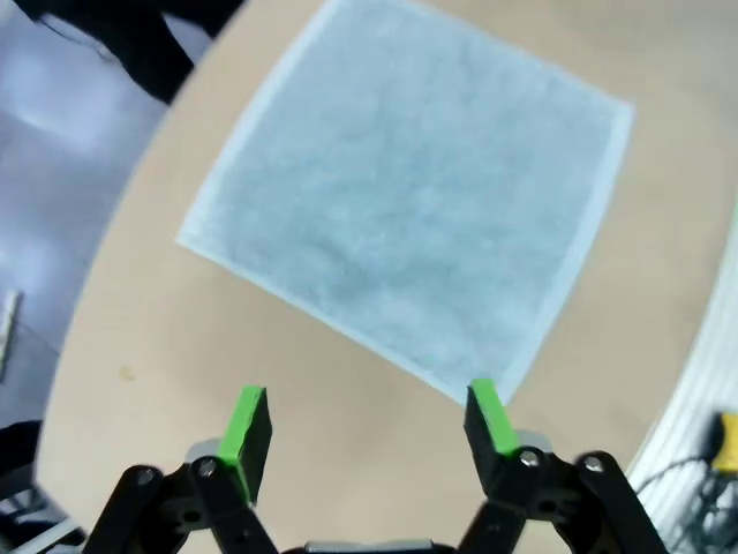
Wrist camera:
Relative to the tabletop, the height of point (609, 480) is 27.3 centimetres.
